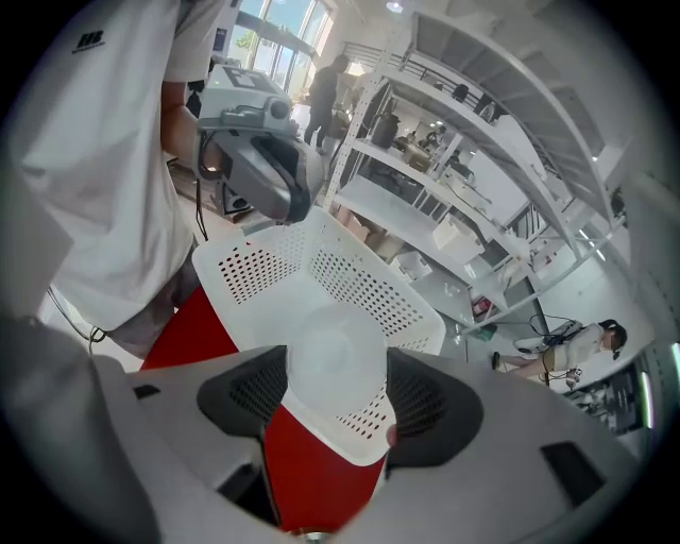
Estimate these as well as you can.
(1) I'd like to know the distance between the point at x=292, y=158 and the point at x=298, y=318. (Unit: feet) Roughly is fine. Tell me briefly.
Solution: Around 1 ft.
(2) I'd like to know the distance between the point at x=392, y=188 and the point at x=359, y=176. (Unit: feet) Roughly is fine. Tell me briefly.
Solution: Around 6 ft.
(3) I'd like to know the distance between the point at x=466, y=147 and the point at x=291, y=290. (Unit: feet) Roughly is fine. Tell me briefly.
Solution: Around 26 ft.
